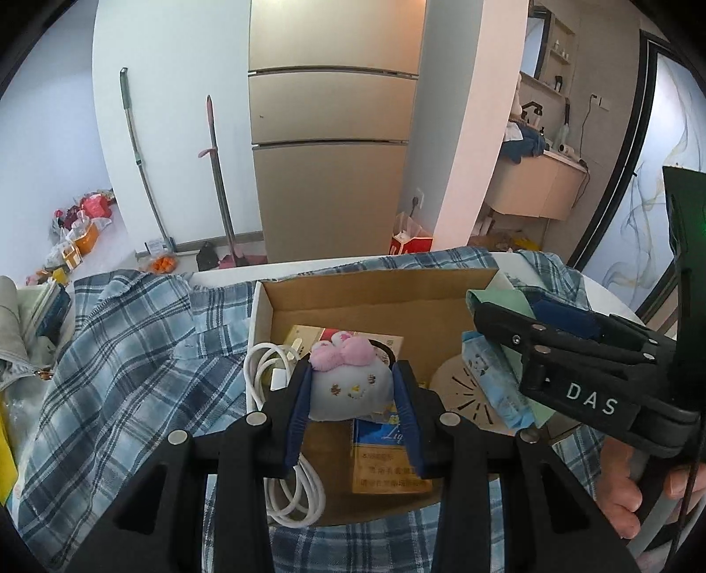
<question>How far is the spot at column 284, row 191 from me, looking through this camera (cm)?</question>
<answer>85 centimetres.</answer>
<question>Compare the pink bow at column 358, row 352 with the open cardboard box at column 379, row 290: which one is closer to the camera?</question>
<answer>The pink bow.</answer>
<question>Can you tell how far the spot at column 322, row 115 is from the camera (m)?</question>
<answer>0.69 metres.</answer>
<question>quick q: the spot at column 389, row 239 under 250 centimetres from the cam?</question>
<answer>Yes.</answer>
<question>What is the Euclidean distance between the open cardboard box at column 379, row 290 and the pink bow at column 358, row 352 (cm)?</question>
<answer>14 centimetres.</answer>
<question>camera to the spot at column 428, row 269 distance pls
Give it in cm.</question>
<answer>24 centimetres.</answer>
